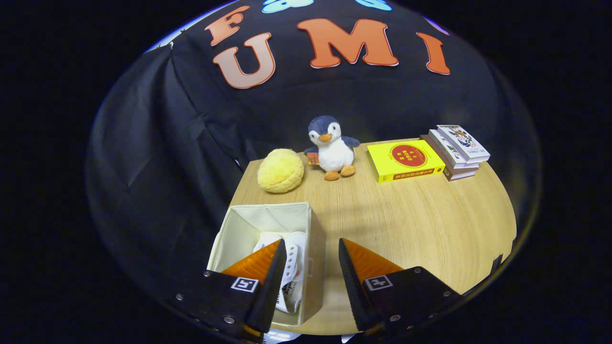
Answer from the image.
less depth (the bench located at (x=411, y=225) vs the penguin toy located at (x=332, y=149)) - The bench
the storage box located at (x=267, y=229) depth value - 40 cm
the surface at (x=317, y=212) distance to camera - 45 cm
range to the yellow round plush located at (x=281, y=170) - 47 cm
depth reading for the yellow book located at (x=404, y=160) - 47 cm
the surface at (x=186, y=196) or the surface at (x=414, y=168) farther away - The surface at (x=186, y=196)
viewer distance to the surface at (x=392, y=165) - 46 cm
